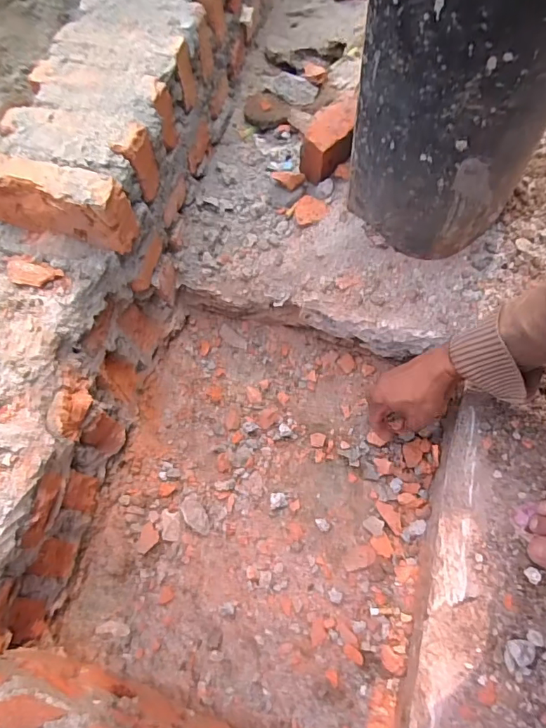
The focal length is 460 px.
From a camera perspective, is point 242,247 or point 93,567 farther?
point 242,247

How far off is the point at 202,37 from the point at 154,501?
603 millimetres

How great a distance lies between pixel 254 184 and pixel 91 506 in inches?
19.90

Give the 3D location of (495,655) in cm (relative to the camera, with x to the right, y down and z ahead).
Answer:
(22.0, 28.9, 44.1)

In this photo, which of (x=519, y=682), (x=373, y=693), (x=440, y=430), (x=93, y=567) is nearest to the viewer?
(x=519, y=682)

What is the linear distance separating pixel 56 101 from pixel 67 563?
52.9 centimetres

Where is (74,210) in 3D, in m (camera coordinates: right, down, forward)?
(-0.202, -0.155, 0.480)

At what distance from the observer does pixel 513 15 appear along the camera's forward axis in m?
0.350

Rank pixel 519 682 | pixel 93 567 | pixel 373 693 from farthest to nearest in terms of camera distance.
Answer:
pixel 93 567 > pixel 373 693 > pixel 519 682

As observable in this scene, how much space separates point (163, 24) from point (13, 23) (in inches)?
19.66

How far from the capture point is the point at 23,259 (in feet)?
1.710

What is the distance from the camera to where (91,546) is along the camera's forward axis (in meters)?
0.587

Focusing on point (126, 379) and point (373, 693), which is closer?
point (373, 693)

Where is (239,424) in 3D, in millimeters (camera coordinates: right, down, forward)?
(-49, 88, 666)

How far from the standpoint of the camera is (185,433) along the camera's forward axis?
0.666 m

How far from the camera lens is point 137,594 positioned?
1.879 feet

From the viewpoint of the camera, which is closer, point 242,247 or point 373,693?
point 373,693

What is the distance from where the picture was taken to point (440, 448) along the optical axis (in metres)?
0.628

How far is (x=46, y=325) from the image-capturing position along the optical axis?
500mm

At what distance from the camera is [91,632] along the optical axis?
0.541 metres

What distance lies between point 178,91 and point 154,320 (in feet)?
0.931

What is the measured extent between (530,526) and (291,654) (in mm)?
316

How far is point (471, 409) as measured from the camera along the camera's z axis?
0.563m
